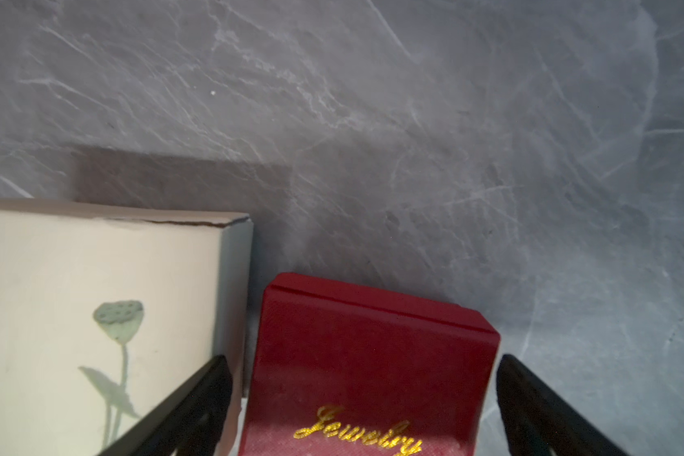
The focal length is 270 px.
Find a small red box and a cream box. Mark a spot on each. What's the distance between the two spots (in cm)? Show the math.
Small red box: at (369, 357), depth ≈ 9.3 cm
Cream box: at (85, 314), depth ≈ 9.2 cm
Gap across the image ≈ 9.6 cm
Depth gap = 9.3 − 9.2 = 0.1 cm
Straight-line distance = √(gap across the image² + depth gap²) = √(9.6² + 0.1²) = 9.6 cm
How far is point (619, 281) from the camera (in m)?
0.133
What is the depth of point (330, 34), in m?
0.123
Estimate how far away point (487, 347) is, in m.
0.095
